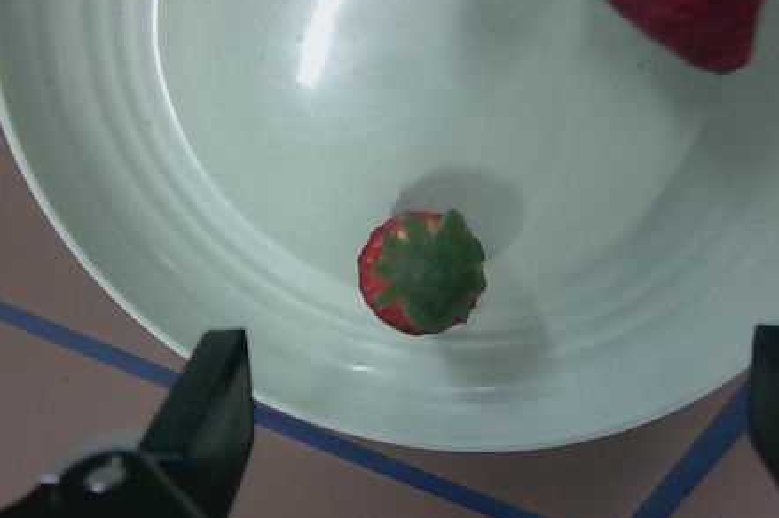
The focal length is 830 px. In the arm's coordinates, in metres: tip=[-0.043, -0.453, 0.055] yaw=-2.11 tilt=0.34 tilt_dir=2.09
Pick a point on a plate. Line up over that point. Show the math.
Plate: at (291, 11)
Where the gripper would land: (525, 195)
Error right in the image ≈ -0.056 m
Error up in the image ≈ 0.046 m
Image right, in the arm's axes = (cos(yaw), sin(yaw)) = (cos(-2.11), sin(-2.11)) = (-0.513, -0.858)
Image up, in the arm's axes = (-sin(yaw), cos(yaw)) = (0.858, -0.513)
Move = error right × image right + error up × image up = -0.056 × (-0.513, -0.858) + 0.046 × (0.858, -0.513) = (0.068, 0.024) m
Target = tip + move = (-0.043, -0.453) + (0.068, 0.024) = (0.025, -0.429) m
Length of the move = √(0.068² + 0.024²) = 0.072 m
Lined up before the move (within 0.02 m)? 0.072 ≥ 0.02, so no
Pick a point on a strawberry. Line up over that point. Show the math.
Strawberry: at (421, 259)
Where the gripper would land: (525, 195)
Error right in the image ≈ -0.022 m
Error up in the image ≈ -0.006 m
Image right, in the arm's axes = (cos(yaw), sin(yaw)) = (cos(-2.11), sin(-2.11)) = (-0.513, -0.858)
Image up, in the arm's axes = (-sin(yaw), cos(yaw)) = (0.858, -0.513)
Move = error right × image right + error up × image up = -0.022 × (-0.513, -0.858) + (-0.006) × (0.858, -0.513) = (0.006, 0.022) m
Target = tip + move = (-0.043, -0.453) + (0.006, 0.022) = (-0.037, -0.431) m
Length of the move = √(0.006² + 0.022²) = 0.023 m
Lined up before the move (within 0.02 m)? 0.023 ≥ 0.02, so no
